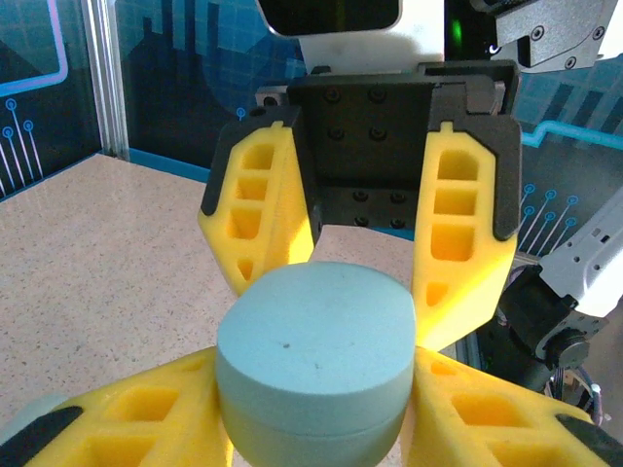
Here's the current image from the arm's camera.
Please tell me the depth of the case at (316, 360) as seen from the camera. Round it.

6 centimeters

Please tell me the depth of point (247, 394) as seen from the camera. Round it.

6 centimeters

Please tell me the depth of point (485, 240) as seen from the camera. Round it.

9 centimeters

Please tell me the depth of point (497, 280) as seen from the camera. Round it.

9 centimeters

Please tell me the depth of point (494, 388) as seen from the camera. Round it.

7 centimeters

